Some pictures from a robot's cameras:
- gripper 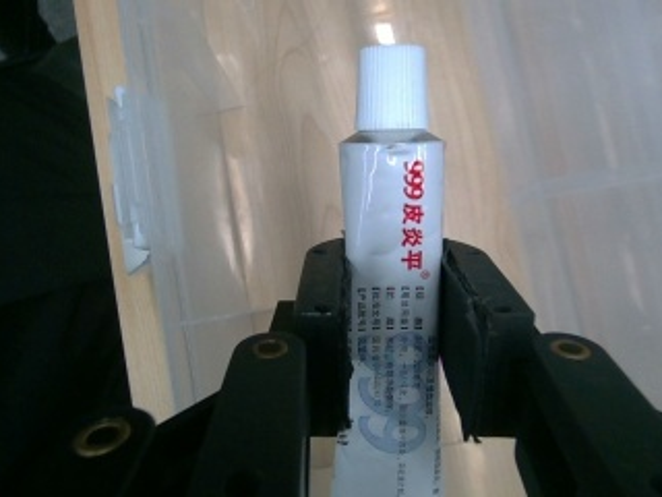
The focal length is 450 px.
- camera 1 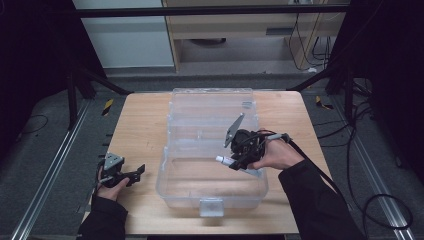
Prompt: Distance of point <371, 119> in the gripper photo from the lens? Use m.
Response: 0.093 m

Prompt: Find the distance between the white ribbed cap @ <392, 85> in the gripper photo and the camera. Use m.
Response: 0.091 m

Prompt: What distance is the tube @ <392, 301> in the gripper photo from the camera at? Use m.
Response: 0.092 m

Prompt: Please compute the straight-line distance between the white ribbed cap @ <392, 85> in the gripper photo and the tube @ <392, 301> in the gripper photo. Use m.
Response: 0.044 m

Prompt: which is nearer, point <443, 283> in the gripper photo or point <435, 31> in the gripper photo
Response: point <443, 283> in the gripper photo

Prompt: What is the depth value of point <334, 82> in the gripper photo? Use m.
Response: 0.265 m

